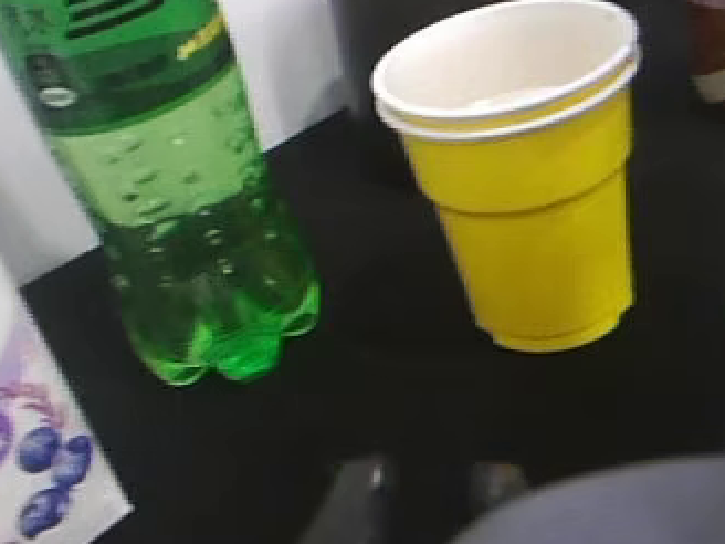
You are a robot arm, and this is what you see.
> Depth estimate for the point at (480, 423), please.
11.1 inches.
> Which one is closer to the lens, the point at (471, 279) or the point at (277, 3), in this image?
the point at (471, 279)
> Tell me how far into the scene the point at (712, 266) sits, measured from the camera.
Around 12.4 inches.
